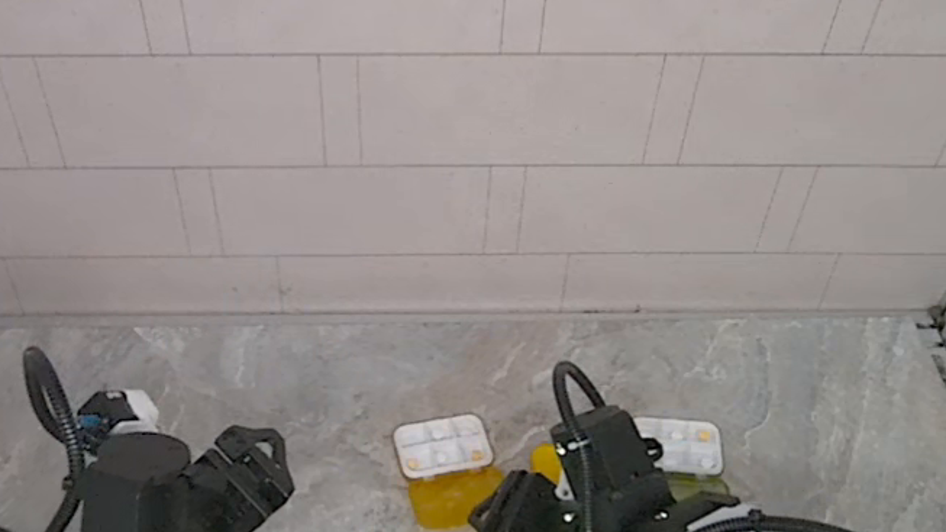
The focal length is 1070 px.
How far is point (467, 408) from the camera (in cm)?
114.8
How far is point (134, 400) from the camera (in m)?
0.778
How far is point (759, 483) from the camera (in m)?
1.086
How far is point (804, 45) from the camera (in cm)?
101.5
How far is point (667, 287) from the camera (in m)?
1.251
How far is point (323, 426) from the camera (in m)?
1.127
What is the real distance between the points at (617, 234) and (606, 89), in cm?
19.1
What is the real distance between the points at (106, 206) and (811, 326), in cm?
80.5
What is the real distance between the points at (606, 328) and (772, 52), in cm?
34.8
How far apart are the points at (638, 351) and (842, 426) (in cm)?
23.0
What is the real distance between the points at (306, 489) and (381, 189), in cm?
32.9
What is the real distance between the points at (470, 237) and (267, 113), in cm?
26.2
